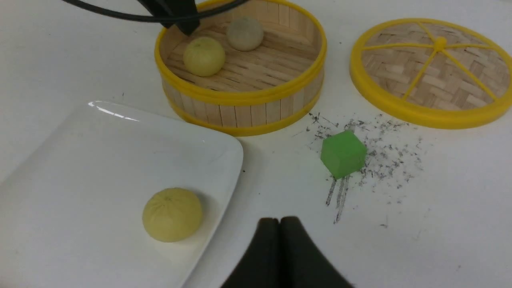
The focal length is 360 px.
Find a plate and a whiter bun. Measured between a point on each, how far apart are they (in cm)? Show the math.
Plate: at (80, 168), depth ≈ 41.8 cm
Whiter bun: at (245, 33), depth ≈ 50.0 cm
Gap in the image plane ≈ 25.9 cm
Depth gap = 50.0 - 41.8 = 8.2 cm
Distance = sqrt(gap in the image plane^2 + depth gap^2) = sqrt(25.9^2 + 8.2^2) = 27.2 cm
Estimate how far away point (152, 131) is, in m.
0.452
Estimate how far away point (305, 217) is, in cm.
37.3
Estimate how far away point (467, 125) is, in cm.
44.1
